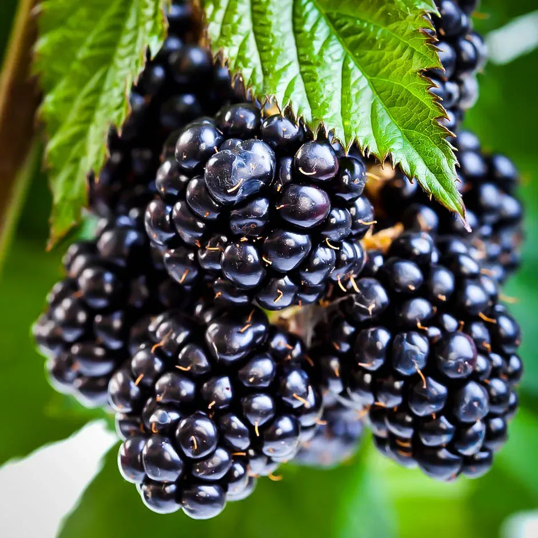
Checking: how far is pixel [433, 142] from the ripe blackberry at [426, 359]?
I get 2.3 cm.
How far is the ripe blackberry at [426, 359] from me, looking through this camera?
The camera is 9.5 cm from the ripe blackberry at [426, 359].
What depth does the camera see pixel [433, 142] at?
8.9 cm or so.
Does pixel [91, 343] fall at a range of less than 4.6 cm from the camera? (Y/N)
N.
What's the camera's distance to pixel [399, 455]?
About 10.2 cm from the camera.
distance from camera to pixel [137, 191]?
Maybe 10.9 cm.
